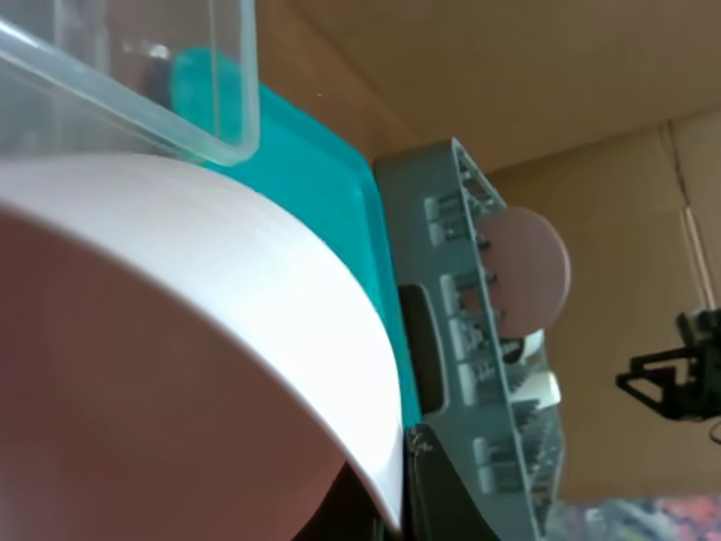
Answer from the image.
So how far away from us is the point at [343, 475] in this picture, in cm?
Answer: Approximately 7.0 centimetres.
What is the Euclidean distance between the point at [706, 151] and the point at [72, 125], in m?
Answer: Approximately 1.153 metres.
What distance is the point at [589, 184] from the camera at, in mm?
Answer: Approximately 1069 millimetres.
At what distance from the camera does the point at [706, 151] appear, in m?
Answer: Approximately 0.972 metres.
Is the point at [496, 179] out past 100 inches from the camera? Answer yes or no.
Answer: No.
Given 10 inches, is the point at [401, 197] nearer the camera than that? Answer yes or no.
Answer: No.
